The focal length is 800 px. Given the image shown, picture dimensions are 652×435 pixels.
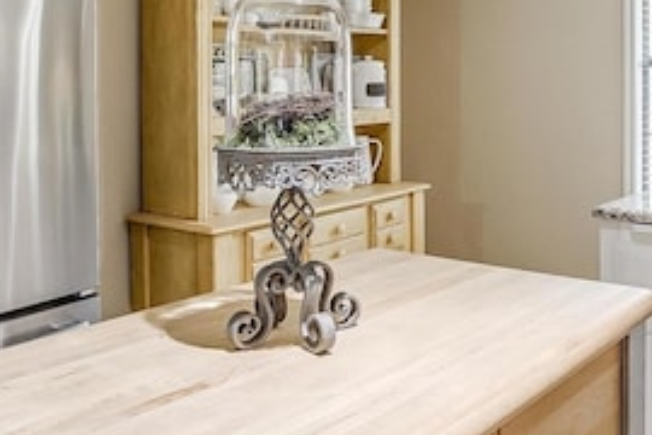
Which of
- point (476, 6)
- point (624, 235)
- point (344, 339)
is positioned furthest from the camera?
point (476, 6)

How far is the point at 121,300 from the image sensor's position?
3000 mm

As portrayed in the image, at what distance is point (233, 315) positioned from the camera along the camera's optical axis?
1.34 m

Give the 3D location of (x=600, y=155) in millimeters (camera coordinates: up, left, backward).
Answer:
(309, -1405, -3926)

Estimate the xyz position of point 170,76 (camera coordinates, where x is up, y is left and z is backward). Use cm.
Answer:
(49, 52, -281)

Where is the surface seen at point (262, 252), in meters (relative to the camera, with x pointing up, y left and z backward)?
(-0.11, 0.20, -2.83)

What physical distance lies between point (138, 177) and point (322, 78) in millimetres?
1587

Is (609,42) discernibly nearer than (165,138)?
No

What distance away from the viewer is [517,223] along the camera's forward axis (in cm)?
431

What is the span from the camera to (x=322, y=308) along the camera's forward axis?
130 cm

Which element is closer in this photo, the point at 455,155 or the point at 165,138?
the point at 165,138

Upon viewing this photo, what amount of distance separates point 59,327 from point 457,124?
109 inches

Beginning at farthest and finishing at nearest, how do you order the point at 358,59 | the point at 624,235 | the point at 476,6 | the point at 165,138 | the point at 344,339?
the point at 476,6 > the point at 358,59 > the point at 165,138 > the point at 624,235 > the point at 344,339

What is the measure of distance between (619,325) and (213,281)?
1660mm

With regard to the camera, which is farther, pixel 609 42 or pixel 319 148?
pixel 609 42

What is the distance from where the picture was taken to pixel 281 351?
122 centimetres

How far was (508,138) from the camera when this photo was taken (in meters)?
4.29

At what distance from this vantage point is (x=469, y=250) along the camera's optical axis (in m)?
4.58

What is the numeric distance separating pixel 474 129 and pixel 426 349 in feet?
11.2

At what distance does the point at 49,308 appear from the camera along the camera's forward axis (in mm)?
2279

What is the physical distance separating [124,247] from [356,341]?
6.23 feet

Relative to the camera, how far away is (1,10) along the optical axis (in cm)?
208

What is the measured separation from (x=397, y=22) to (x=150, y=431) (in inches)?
109
